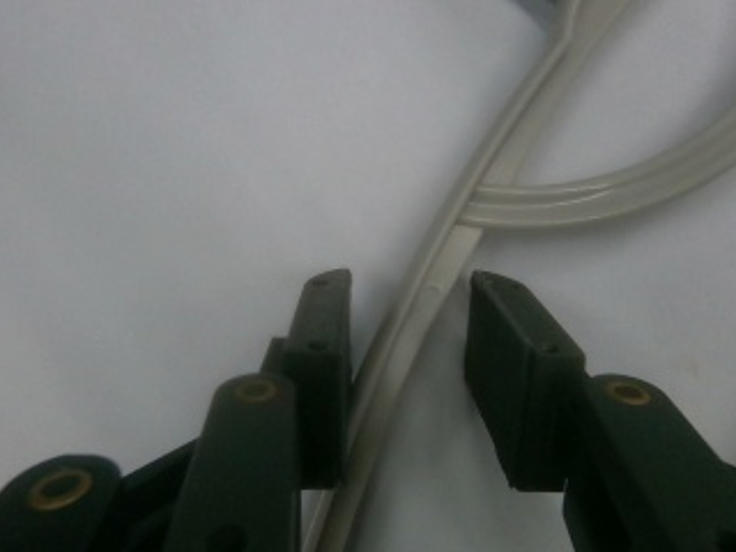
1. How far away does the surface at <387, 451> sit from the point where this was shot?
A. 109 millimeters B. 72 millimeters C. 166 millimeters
A
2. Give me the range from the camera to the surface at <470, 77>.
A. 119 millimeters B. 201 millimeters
A
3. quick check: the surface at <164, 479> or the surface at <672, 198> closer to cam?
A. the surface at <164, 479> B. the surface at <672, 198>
A
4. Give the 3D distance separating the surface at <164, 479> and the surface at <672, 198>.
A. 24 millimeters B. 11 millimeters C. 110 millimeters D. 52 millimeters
C
